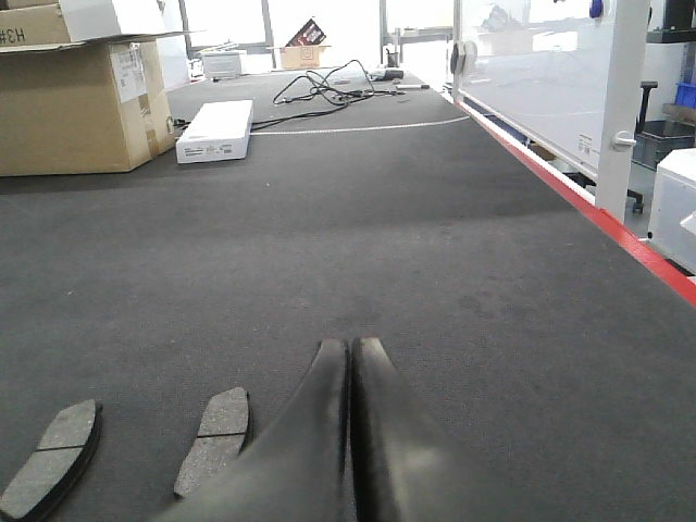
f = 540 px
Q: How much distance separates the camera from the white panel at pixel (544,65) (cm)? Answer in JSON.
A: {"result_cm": 98.5}
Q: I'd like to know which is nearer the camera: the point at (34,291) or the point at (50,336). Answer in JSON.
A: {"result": "point at (50,336)"}
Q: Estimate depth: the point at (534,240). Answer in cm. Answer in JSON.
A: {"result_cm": 64.5}
